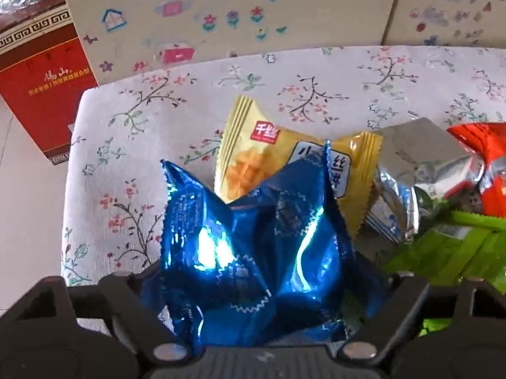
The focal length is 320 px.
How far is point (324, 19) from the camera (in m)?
0.24
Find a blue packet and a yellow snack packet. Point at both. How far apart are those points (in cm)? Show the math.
Blue packet: at (253, 270), depth: about 10.1 cm
Yellow snack packet: at (255, 147), depth: about 16.2 cm
Offset across the image: about 4.5 cm
Depth offset = 16.2 - 10.1 = 6.1 cm
Distance = sqrt(offset across the image^2 + depth offset^2) = sqrt(4.5^2 + 6.1^2) = 7.6 cm
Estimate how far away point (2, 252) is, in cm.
42.4
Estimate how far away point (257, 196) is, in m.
0.12
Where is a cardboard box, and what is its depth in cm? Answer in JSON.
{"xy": [30, 50], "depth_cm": 32.5}
